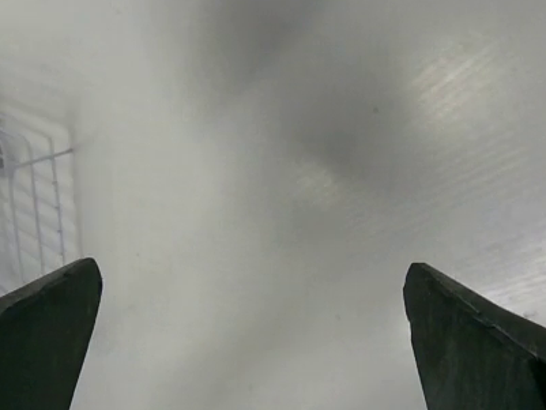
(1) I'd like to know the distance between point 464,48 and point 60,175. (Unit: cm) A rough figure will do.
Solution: 48 centimetres
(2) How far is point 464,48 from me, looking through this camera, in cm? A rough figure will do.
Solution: 30 centimetres
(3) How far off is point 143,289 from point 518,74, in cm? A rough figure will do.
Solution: 42 centimetres
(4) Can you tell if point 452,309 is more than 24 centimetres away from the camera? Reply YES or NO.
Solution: NO
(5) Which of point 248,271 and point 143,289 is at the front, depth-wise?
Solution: point 248,271
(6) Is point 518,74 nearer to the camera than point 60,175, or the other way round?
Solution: point 518,74
